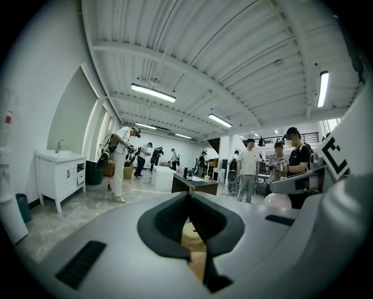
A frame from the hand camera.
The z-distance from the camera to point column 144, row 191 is 221.8 cm.
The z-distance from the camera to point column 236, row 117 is 303.3 cm.
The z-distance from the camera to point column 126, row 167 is 289.7 cm.
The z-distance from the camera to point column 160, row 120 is 433.0 cm.
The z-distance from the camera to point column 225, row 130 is 449.8 cm.
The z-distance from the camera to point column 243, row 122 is 333.1 cm.
